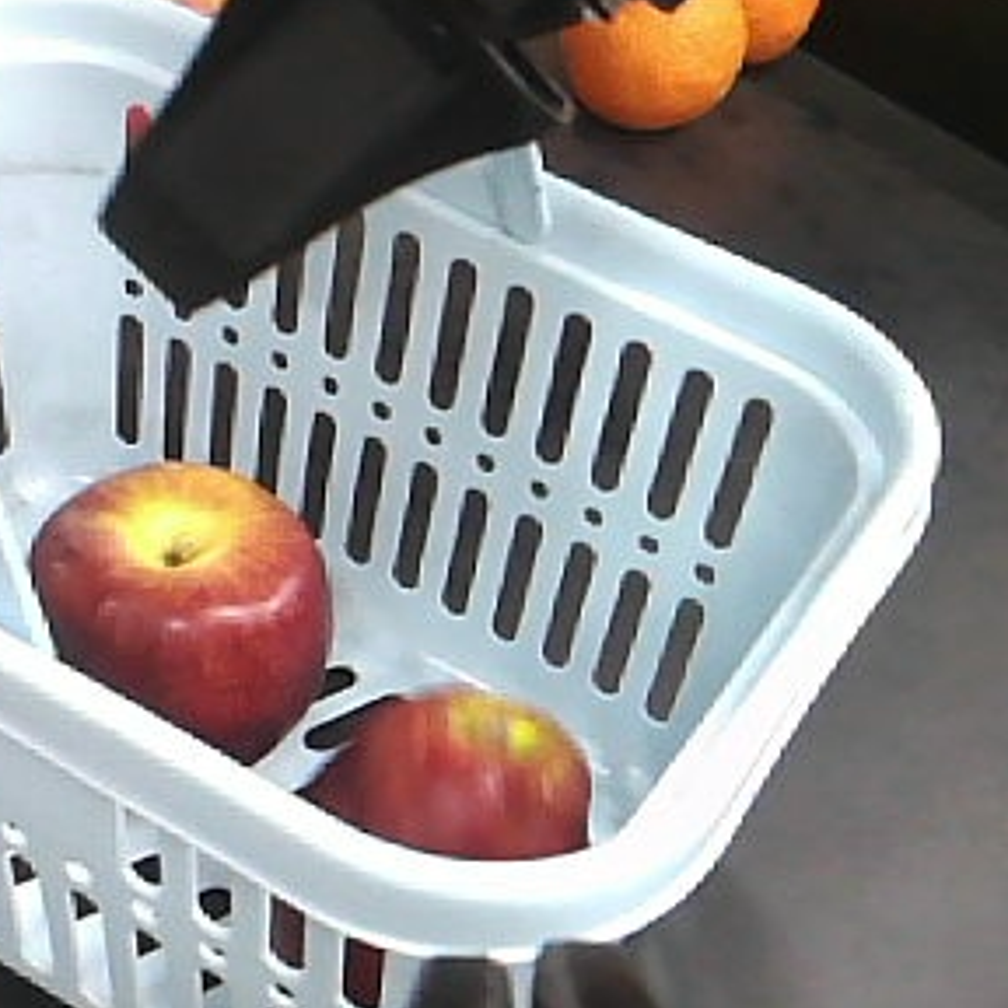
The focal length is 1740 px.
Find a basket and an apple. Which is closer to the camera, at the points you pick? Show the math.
Basket: at (607, 477), depth ≈ 46.0 cm
Apple: at (180, 575), depth ≈ 41.0 cm
Compare the depths: 41.0 < 46.0
Closer: apple
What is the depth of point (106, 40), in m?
0.434
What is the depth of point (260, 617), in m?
0.411
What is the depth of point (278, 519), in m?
0.434
